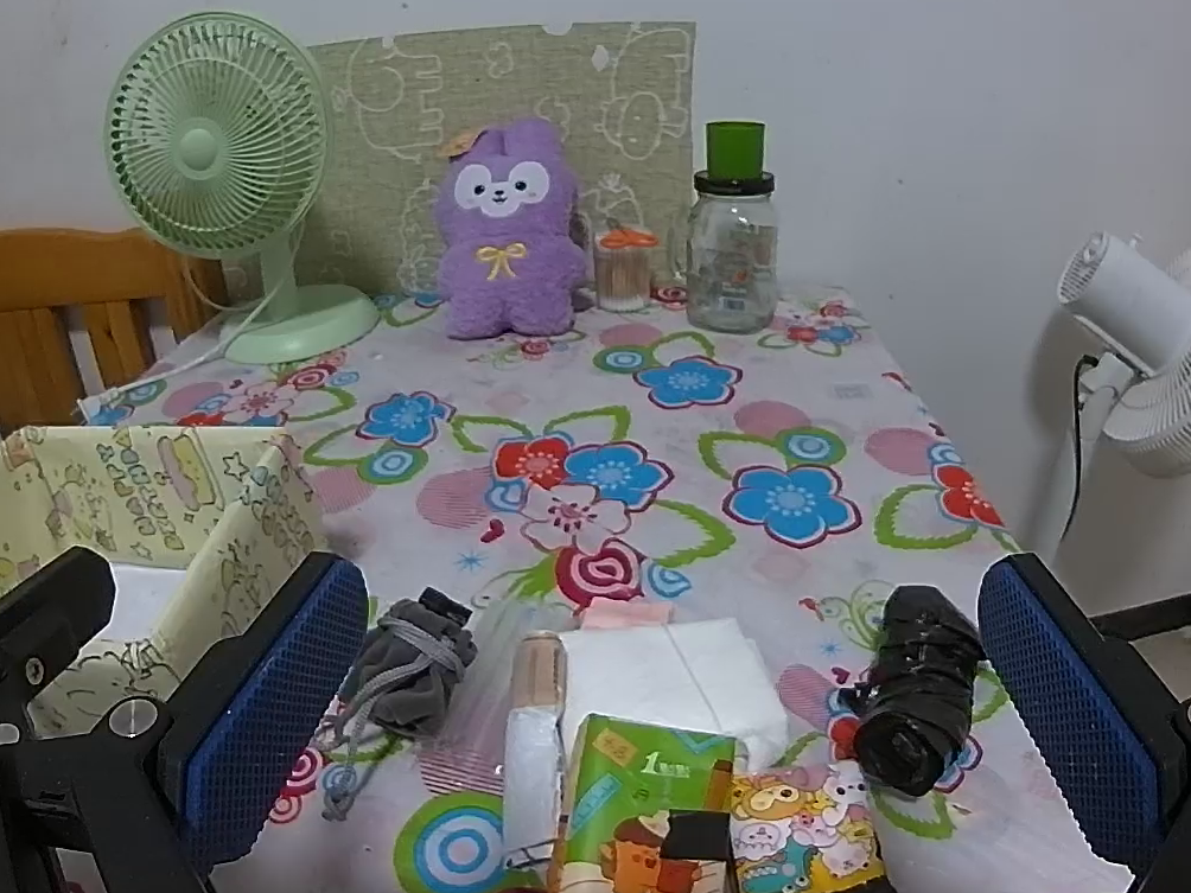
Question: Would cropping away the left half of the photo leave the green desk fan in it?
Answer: no

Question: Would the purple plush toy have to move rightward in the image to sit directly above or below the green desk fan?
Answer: no

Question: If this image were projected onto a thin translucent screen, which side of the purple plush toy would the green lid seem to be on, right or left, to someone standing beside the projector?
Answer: right

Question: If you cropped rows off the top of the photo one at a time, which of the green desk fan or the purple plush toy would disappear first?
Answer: the green desk fan

